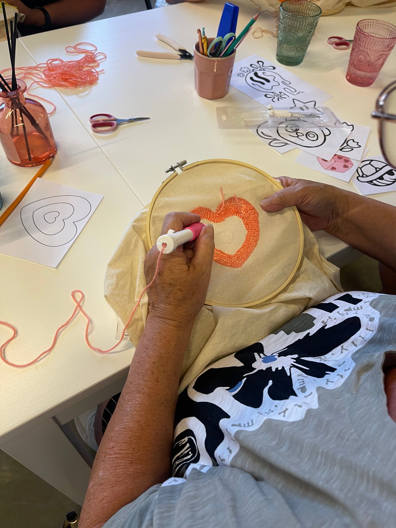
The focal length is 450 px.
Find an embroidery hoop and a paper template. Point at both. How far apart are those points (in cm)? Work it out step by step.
Embroidery hoop: at (264, 176), depth ≈ 61.7 cm
Paper template: at (271, 82), depth ≈ 84.1 cm
Offset in the image plane ≈ 22.5 cm
Depth offset = 84.1 - 61.7 = 22.4 cm
Straight-line distance = sqrt(offset in the image plane^2 + depth offset^2) = sqrt(22.5^2 + 22.4^2) = 31.7 cm
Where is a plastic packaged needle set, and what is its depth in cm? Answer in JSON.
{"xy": [275, 117], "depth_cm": 77.9}
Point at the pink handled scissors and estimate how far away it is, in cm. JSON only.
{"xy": [109, 122], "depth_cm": 74.2}
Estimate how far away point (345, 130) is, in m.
0.766
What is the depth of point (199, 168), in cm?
60.8
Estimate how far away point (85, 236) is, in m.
0.611
